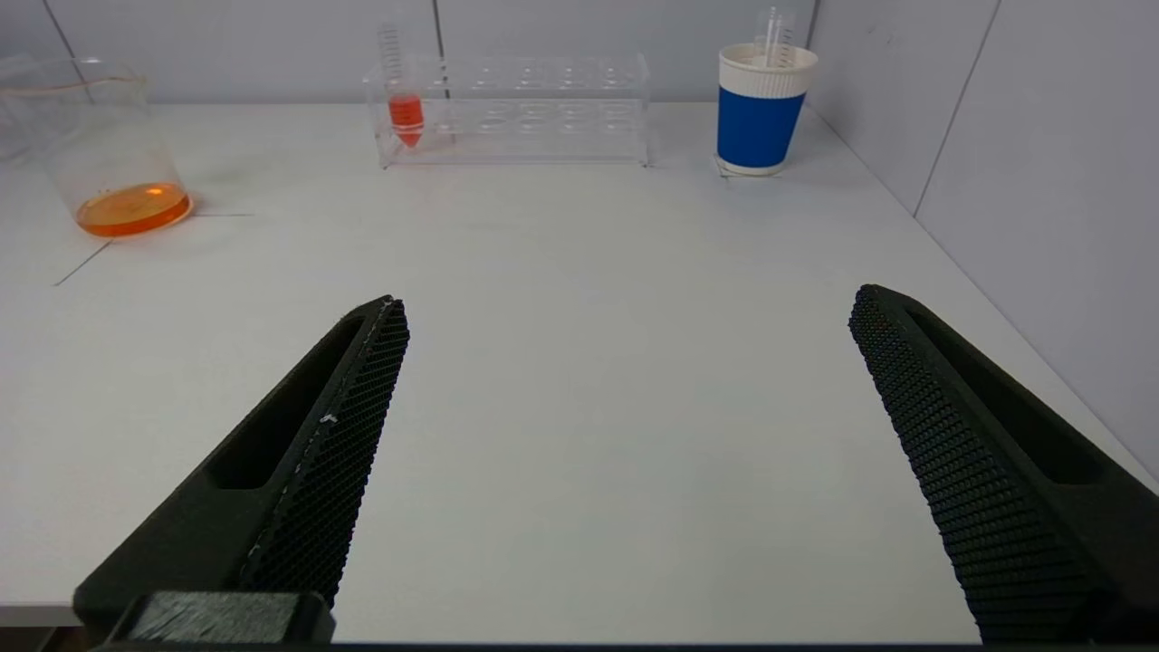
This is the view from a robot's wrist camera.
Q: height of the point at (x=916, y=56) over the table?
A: Its height is 98 millimetres.
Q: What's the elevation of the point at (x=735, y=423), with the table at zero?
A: It's 0 millimetres up.
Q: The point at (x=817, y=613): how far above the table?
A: Its height is 0 millimetres.
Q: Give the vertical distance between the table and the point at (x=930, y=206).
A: It's 17 millimetres up.
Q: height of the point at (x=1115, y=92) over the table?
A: It's 128 millimetres up.
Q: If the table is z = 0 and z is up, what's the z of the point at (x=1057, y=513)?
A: Its height is 154 millimetres.
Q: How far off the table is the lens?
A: It's 215 millimetres up.
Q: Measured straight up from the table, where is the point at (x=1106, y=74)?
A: Its height is 133 millimetres.
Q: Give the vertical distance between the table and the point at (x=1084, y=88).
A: It's 124 millimetres up.
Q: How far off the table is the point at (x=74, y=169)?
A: It's 53 millimetres up.
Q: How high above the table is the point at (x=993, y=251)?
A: Its height is 25 millimetres.
